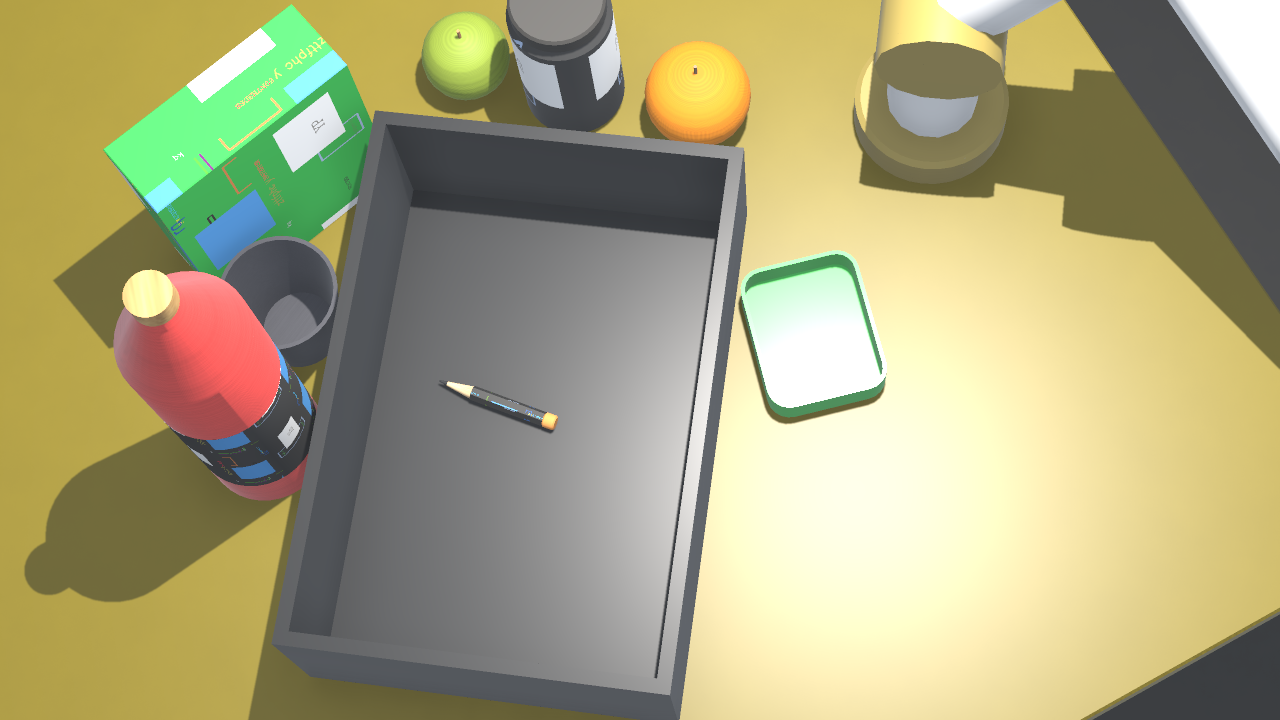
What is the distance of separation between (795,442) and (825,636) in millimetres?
141

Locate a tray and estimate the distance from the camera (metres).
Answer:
[813,333], 1.552 metres

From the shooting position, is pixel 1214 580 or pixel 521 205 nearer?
pixel 1214 580

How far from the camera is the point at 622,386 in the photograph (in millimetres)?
1549

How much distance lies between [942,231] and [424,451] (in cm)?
41.0

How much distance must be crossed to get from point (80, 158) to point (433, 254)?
11.34 inches

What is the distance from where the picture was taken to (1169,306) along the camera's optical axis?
1545 mm

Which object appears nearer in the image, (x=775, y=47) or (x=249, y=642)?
(x=249, y=642)

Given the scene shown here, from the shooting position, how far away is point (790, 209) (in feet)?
5.208

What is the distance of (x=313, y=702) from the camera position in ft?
4.900

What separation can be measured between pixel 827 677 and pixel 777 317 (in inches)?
10.39

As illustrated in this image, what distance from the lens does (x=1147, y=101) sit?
2.600 metres

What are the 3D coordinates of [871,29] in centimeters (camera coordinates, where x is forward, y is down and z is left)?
(163.0, -25.1, -17.6)

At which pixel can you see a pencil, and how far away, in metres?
(505, 405), 1.539 metres

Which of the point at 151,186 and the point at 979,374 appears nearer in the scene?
the point at 151,186

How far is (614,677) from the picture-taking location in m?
1.365

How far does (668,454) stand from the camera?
1531mm

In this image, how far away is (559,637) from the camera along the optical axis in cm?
149.4

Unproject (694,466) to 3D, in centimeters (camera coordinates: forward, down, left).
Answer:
(140.5, 7.0, -3.6)
